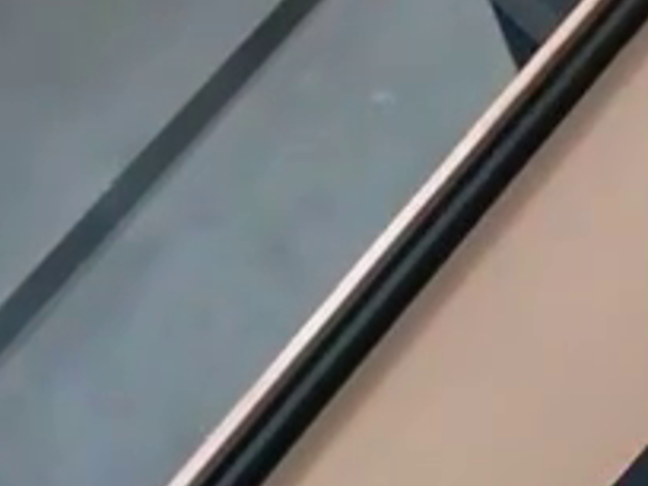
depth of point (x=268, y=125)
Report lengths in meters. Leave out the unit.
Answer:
1.90
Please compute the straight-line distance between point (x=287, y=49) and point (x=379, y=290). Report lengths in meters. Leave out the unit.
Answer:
1.49
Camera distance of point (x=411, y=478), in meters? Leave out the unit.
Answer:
0.49
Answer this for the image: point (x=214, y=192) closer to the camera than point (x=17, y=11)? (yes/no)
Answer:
Yes
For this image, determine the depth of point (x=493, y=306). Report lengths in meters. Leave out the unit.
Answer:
0.51
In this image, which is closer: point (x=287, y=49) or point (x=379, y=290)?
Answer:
point (x=379, y=290)
